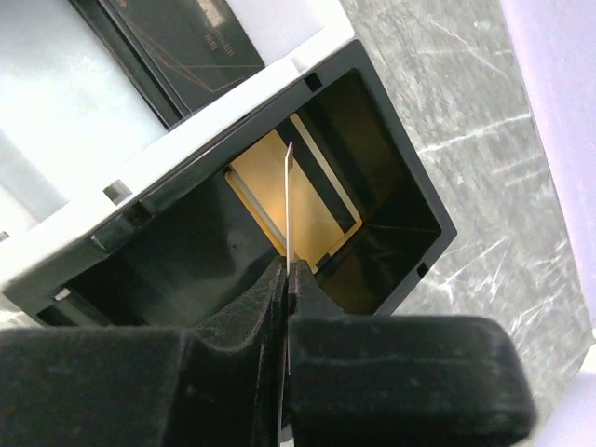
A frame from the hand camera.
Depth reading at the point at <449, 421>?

About 2.9 centimeters from the camera.

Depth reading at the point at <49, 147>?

About 17.2 centimeters from the camera.

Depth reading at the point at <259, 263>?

About 22.8 centimeters from the camera.

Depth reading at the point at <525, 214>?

About 38.2 centimeters from the camera.

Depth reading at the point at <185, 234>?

About 20.5 centimeters from the camera.

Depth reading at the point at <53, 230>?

About 11.8 centimeters from the camera.

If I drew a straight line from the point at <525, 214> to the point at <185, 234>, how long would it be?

About 34.8 centimeters.

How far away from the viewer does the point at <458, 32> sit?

31.6 centimeters, roughly.

